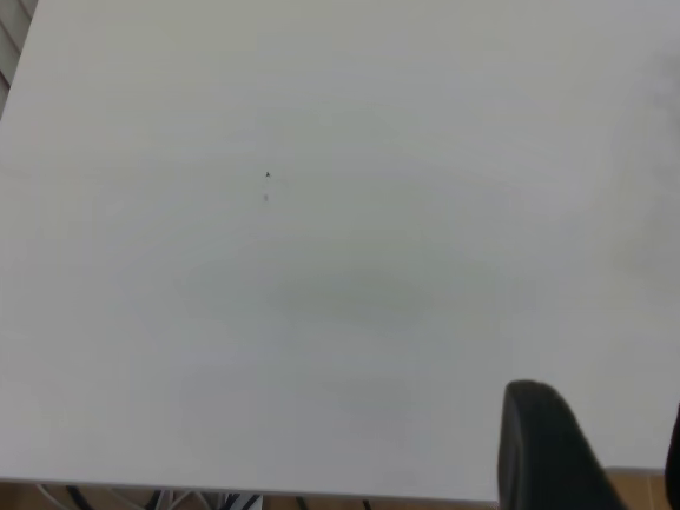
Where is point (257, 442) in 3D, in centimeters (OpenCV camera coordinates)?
(-5.2, 11.9, 45.8)

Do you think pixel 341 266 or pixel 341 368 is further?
pixel 341 266

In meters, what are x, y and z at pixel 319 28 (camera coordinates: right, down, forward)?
(-0.017, -0.194, 0.623)

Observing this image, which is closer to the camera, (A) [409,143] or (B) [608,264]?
(B) [608,264]

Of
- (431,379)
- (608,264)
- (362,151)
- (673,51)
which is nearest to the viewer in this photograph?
(431,379)

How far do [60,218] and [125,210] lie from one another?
1.86 inches

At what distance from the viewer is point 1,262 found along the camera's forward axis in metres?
0.52

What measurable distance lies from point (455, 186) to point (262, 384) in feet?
0.68

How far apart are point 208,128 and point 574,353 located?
1.060 ft

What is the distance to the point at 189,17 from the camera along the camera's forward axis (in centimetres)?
63.1

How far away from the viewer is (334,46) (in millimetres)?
614

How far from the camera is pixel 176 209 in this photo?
0.54 metres

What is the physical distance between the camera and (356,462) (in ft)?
1.48

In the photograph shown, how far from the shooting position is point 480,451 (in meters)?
0.45

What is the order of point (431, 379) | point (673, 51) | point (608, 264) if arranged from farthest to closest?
point (673, 51), point (608, 264), point (431, 379)

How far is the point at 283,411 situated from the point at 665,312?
26.7cm

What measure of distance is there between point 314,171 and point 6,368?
256 millimetres

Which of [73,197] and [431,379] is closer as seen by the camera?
[431,379]

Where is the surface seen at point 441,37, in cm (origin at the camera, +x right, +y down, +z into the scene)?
(8.6, -18.5, 61.7)

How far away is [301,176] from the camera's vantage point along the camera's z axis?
0.55 metres

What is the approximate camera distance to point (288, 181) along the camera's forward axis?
1.808 ft

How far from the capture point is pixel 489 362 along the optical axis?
48.0 centimetres

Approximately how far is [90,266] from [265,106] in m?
0.19
